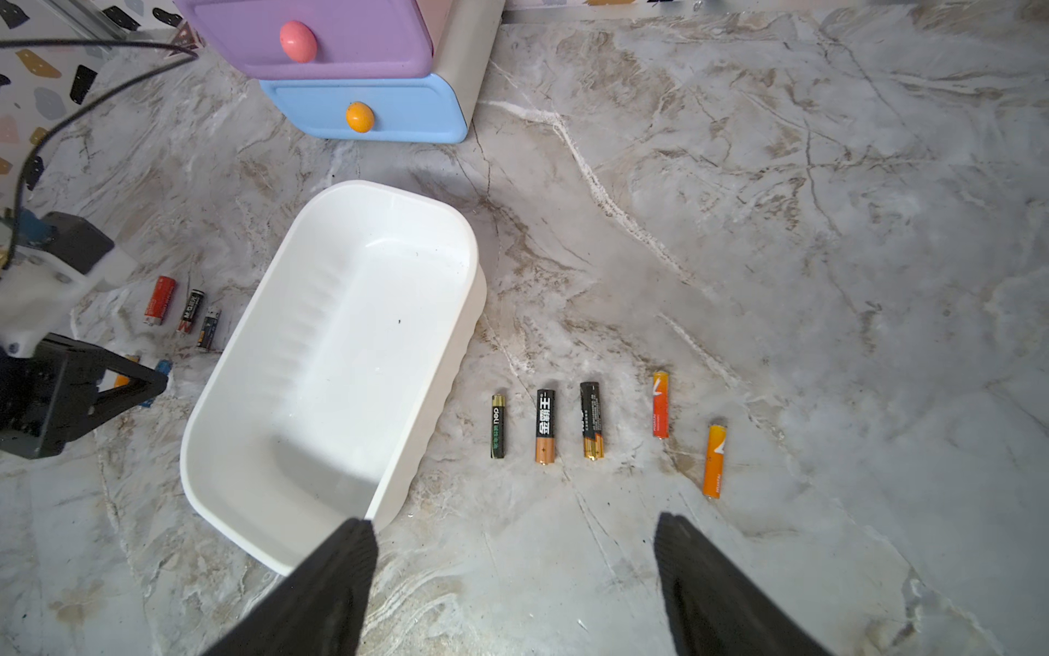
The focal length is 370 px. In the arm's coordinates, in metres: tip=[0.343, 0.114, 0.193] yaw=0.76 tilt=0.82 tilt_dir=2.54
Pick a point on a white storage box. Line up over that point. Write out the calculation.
White storage box: at (340, 351)
Spot straight below the gripper: (575, 490)
Offset right in the picture ≈ -0.201 m
Offset up in the picture ≈ 0.103 m
Picture right, in the arm's axes = (cos(yaw), sin(yaw)) = (cos(0.76), sin(0.76)) = (0.725, 0.689)
Picture up, in the arm's axes = (-sin(yaw), cos(yaw)) = (-0.689, 0.725)
Move = offset right · picture right + offset up · picture up = -0.201 · (0.725, 0.689) + 0.103 · (-0.689, 0.725) = (-0.217, -0.064) m
Target = tip + move = (0.343, 0.114) + (-0.217, -0.064) = (0.126, 0.050) m
Distance to move = √((-0.217)² + (-0.064)²) = 0.226 m
Already lined up (within 0.02 m)? 0.226 ≥ 0.02, so no
